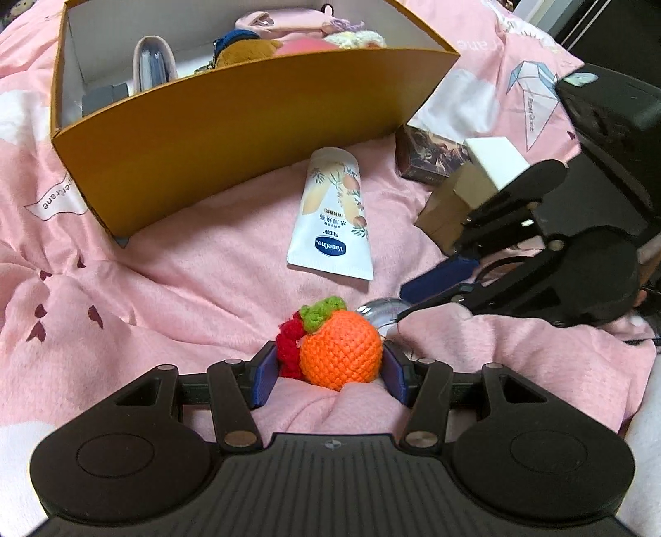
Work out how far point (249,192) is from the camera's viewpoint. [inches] It's 8.7 in away.
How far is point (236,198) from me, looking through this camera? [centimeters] About 21.7 cm from the camera.
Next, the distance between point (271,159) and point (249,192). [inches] It's about 1.2 in.
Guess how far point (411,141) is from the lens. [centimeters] Estimated at 28.3 cm.
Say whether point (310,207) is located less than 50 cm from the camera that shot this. Yes
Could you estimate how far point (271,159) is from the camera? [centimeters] It's about 21.6 cm away.
